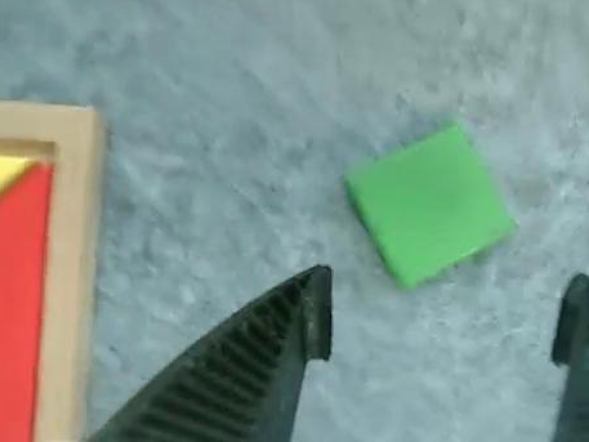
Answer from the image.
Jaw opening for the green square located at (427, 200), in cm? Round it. 4
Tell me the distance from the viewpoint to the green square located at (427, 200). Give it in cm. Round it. 16
